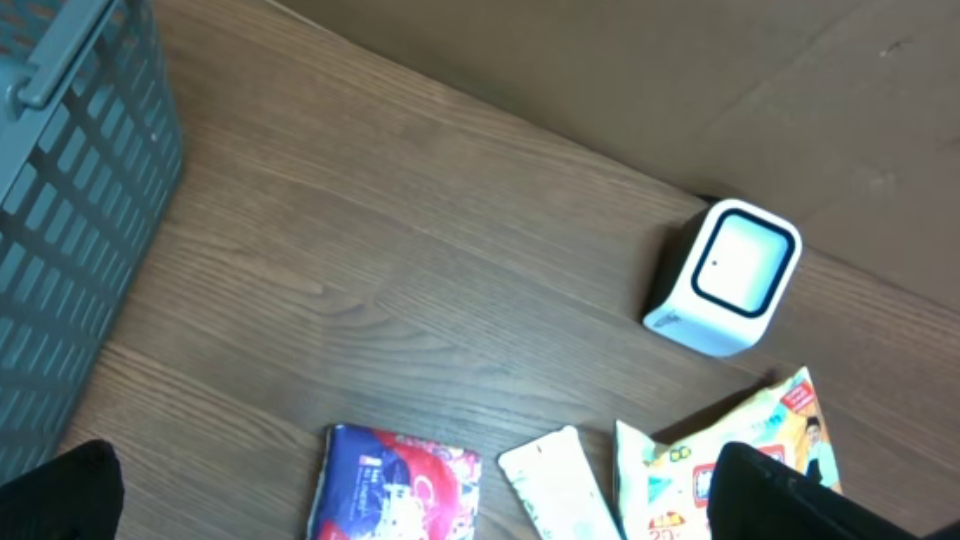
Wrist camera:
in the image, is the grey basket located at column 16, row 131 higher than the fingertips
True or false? true
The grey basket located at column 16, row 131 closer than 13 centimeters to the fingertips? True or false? false
